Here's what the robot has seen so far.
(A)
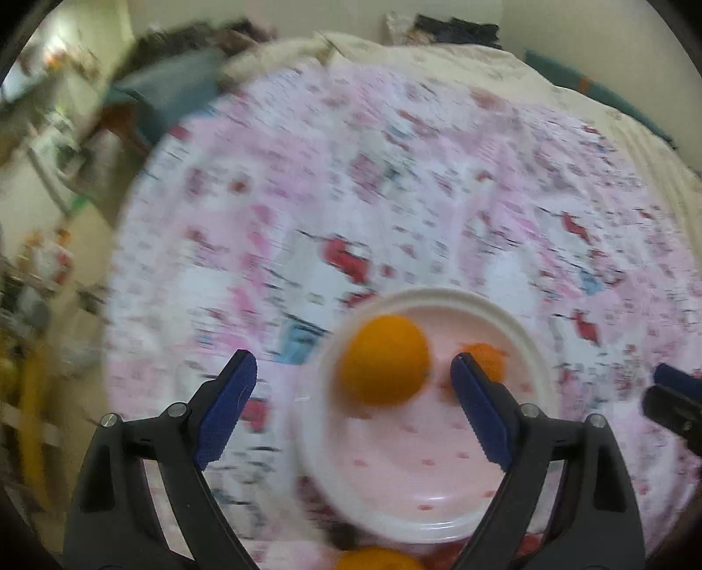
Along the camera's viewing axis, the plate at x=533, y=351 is 0.18 m out.
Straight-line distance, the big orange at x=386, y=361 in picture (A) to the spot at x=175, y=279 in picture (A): 0.20 m.
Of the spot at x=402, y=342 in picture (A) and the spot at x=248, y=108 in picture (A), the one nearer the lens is the spot at x=402, y=342 in picture (A).
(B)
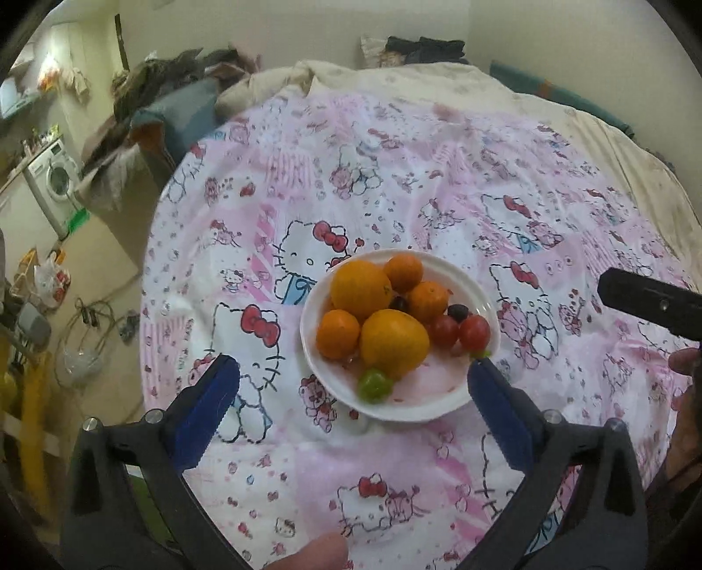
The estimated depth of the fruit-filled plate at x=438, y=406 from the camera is 0.20 m.
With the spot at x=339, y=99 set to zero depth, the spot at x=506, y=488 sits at -0.45 m.
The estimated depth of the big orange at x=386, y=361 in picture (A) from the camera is 0.16 m.
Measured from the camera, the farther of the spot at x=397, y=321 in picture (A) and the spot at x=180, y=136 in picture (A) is the spot at x=180, y=136 in picture (A).
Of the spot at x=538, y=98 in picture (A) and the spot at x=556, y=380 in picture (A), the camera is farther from the spot at x=538, y=98 in picture (A).
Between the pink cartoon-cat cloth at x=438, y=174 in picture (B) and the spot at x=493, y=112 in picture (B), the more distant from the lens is the spot at x=493, y=112 in picture (B).
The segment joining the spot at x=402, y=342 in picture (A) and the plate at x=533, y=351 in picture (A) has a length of 0.12 m.
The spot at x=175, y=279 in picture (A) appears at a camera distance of 0.21 m.
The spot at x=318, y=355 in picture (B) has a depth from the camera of 0.23 m.
